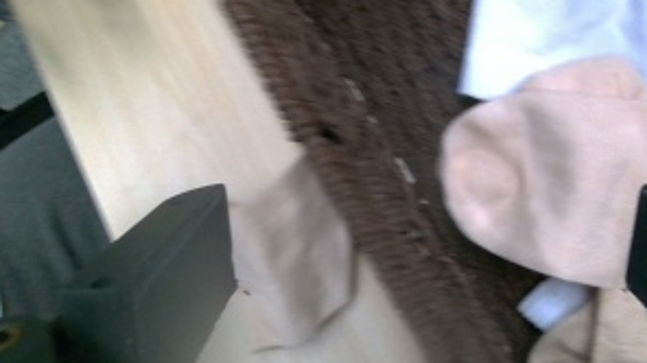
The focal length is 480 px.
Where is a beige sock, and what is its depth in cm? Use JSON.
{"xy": [556, 149], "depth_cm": 20.6}
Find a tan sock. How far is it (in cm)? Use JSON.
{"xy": [606, 357], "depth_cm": 20.1}
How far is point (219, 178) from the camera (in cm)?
28.0
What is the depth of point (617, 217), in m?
0.196
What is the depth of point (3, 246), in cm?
37.9
